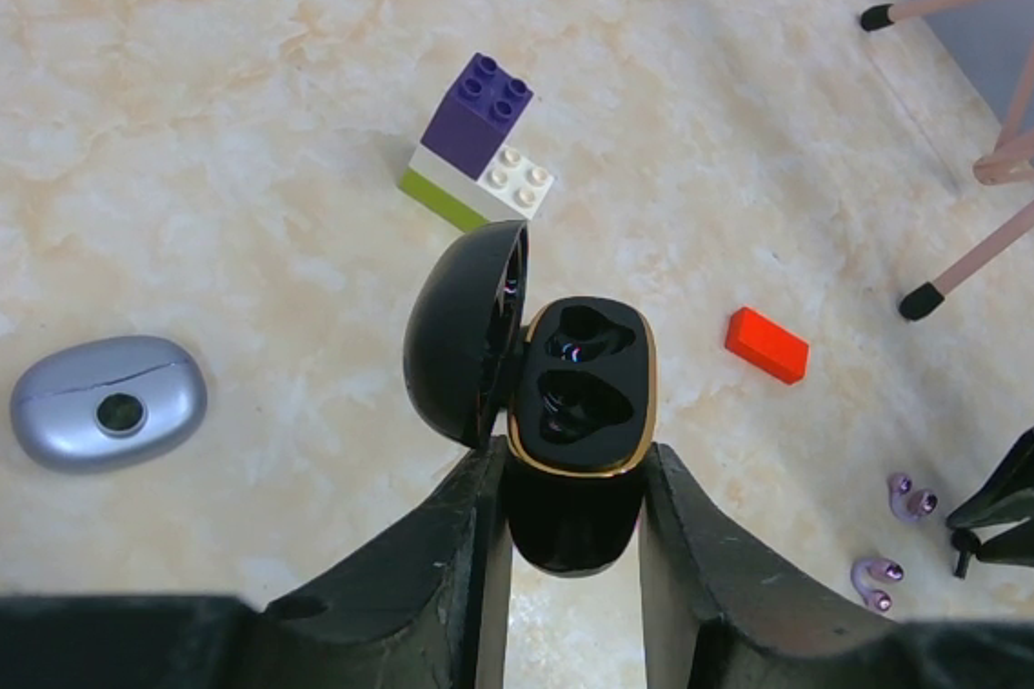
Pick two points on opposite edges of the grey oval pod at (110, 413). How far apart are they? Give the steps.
Physical size ≈ 4.6 cm
Edges: (96, 343), (121, 466)
Size in the image = √((121 - 96)² + (466 - 343)²) = 126 px
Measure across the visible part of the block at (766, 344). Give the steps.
Physical size ≈ 5.4 cm
Edges: (731, 324), (806, 368)
Size in the image = √((806 - 731)² + (368 - 324)²) = 87 px
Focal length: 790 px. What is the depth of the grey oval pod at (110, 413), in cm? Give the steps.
Distance from the camera = focal length × physical size / size in the image = 790 × 4.6 / 126 = 28.8 cm
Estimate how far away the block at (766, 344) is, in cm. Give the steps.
Distance from the camera = focal length × physical size / size in the image = 790 × 5.4 / 87 = 49.0 cm
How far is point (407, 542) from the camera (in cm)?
9.3
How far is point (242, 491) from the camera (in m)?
0.314
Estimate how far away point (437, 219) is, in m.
0.404
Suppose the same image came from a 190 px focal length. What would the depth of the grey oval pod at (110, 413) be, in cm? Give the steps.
Distance from the camera = focal length × physical size / size in the image = 190 × 4.6 / 126 = 6.9 cm
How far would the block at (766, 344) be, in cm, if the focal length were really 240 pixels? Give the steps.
Distance from the camera = focal length × physical size / size in the image = 240 × 5.4 / 87 = 14.9 cm
